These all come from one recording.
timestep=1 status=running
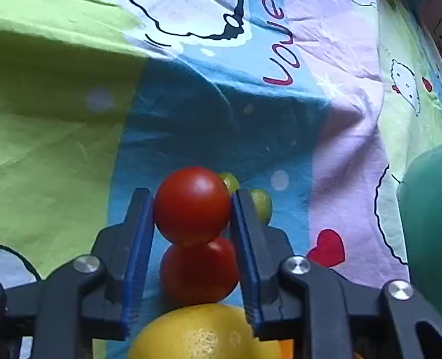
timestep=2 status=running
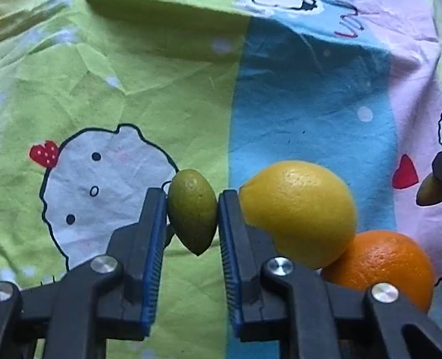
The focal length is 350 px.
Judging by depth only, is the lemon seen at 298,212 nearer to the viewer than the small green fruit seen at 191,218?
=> No.
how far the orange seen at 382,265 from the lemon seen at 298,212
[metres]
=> Around 0.049 meters.
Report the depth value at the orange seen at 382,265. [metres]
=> Around 0.140 meters.
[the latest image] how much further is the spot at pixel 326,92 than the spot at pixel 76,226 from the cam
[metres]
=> Around 0.077 meters.
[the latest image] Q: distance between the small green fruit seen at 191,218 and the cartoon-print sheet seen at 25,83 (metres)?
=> Around 0.099 meters.
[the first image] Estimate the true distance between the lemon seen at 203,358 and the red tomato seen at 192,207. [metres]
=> Around 0.050 meters.
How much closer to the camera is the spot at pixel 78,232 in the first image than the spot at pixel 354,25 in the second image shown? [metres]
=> 0.110 meters.
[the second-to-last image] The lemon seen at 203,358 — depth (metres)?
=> Around 0.099 meters.
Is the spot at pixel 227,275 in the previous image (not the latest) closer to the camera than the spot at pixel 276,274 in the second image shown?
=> No.
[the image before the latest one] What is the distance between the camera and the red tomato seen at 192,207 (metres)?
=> Around 0.111 meters.
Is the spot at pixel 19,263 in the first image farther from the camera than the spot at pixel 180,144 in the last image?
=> No.
